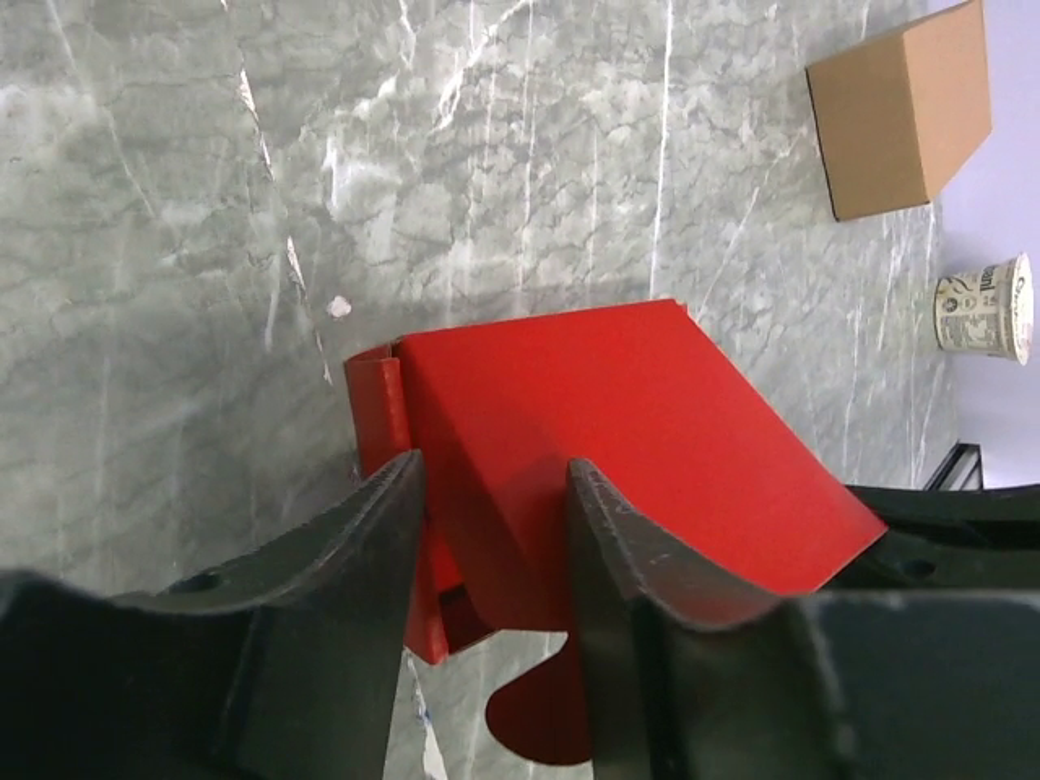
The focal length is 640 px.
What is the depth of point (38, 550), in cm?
12.8
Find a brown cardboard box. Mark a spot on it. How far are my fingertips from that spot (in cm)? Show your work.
Where the fingertips would meet: at (492, 470), depth ~ 14.9 cm
Brown cardboard box: at (901, 101), depth ~ 33.9 cm
Forward = object depth - fingertip depth = 33.9 - 14.9 = 19.0 cm
Right of the fingertips ~ 21.3 cm
Down from the fingertips ~ -17.6 cm
Total distance = sqrt(forward**2 + right**2 + down**2) = sqrt(19.0**2 + 21.3**2 + (-17.6)**2) = 33.5 cm
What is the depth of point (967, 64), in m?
0.407
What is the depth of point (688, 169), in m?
0.284
